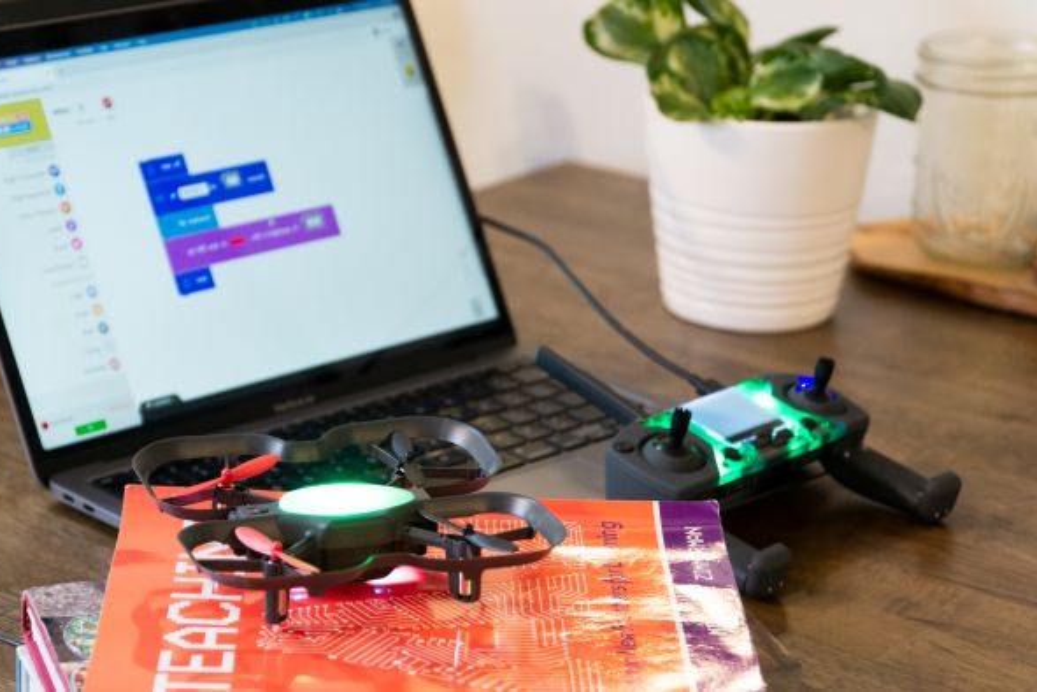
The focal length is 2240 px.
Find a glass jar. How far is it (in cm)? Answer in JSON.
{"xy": [988, 144], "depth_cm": 124.0}
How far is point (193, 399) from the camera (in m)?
1.069
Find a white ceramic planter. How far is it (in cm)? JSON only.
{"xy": [755, 216], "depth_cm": 117.5}
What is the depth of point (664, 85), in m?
1.168
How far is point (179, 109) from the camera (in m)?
1.091
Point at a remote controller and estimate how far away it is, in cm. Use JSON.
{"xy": [767, 457], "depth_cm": 96.7}
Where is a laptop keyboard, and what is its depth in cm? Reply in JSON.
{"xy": [467, 397], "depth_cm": 110.6}
